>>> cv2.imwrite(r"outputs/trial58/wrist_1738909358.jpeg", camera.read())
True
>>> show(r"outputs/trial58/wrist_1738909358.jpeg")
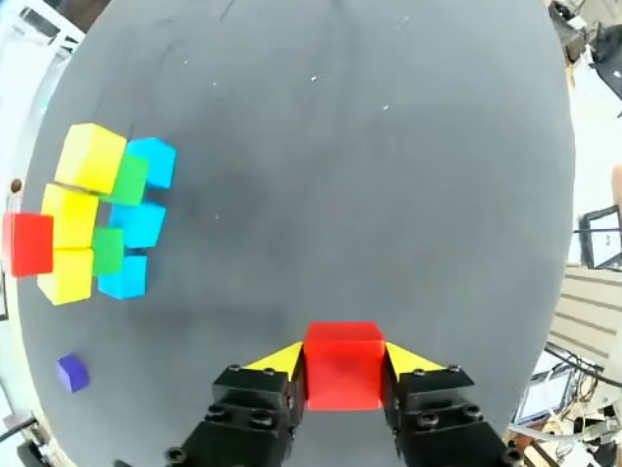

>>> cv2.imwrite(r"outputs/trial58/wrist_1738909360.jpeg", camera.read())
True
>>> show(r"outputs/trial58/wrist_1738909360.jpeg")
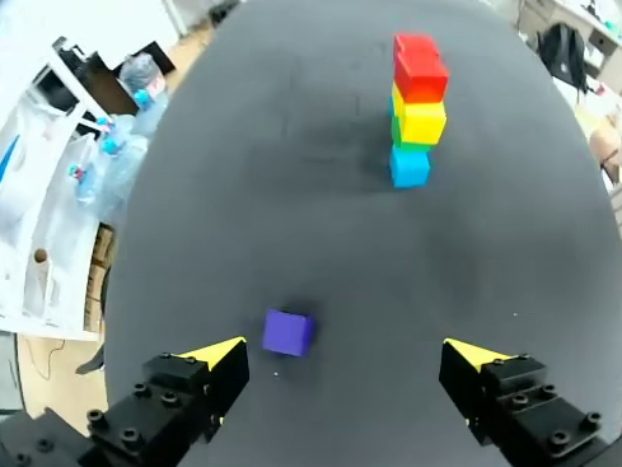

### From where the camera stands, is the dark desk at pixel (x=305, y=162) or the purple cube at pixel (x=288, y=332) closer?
The purple cube

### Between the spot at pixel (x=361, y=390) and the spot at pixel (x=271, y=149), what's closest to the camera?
The spot at pixel (x=361, y=390)

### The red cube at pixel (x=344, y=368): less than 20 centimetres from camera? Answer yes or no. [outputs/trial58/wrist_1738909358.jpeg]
Yes

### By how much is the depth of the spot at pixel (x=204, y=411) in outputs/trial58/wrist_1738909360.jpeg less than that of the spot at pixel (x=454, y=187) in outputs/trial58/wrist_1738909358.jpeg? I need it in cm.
8.9 centimetres

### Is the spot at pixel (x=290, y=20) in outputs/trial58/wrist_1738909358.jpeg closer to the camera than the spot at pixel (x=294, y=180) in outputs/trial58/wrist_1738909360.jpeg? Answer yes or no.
Yes

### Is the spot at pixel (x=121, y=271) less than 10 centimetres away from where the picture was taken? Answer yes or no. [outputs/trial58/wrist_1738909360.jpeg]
No

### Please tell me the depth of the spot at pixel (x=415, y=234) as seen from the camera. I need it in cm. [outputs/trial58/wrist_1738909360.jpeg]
About 22.8 centimetres

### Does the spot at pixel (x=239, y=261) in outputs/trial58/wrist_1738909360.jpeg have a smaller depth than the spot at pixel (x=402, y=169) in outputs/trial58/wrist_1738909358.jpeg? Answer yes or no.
No

